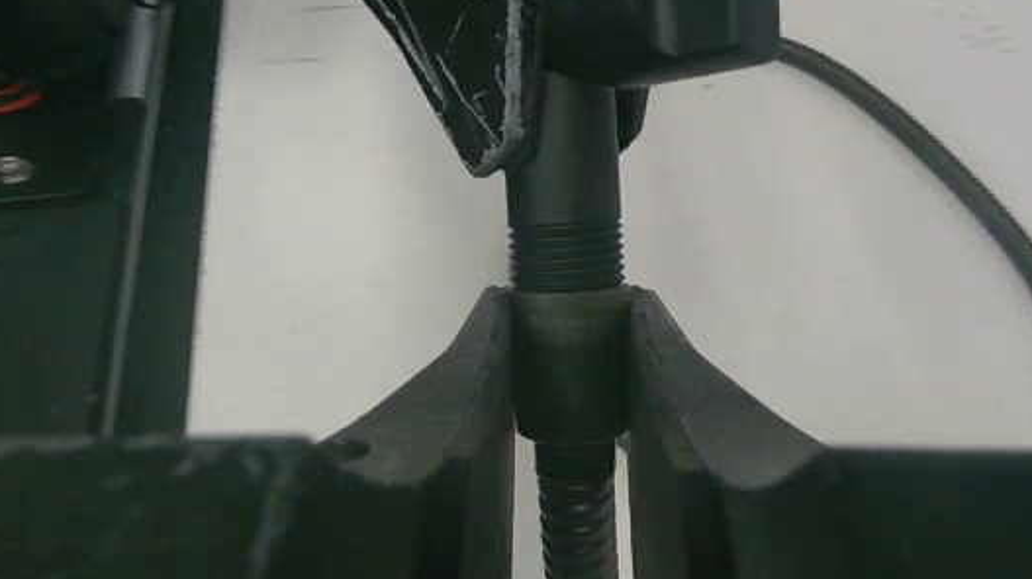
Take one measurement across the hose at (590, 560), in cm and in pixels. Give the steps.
Physical span ≈ 1.3 cm
Endpoints: (545, 564), (616, 558)
Apparent span = √((616 - 545)² + (564 - 558)²) = 71 px
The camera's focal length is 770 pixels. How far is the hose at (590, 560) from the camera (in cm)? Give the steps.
Distance from the camera = focal length · physical span / apparent span = 770 · 1.3 / 71 = 14.1 cm
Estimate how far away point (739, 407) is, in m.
0.089
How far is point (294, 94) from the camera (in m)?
0.419
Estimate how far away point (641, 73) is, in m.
0.118
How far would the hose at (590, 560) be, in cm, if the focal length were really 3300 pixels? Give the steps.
Distance from the camera = focal length · physical span / apparent span = 3300 · 1.3 / 71 = 60.4 cm
